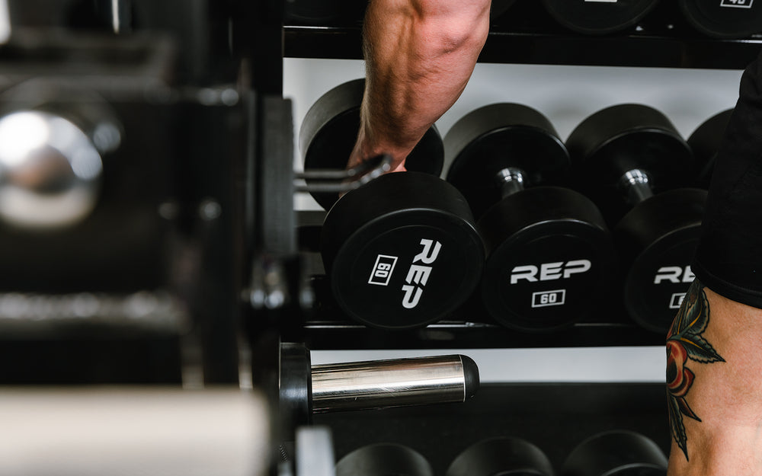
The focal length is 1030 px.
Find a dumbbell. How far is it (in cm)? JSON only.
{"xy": [391, 226], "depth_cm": 114.9}
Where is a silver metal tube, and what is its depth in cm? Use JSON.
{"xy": [392, 382], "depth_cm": 93.6}
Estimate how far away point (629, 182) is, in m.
1.358
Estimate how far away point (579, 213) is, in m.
1.203
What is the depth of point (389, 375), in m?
0.936
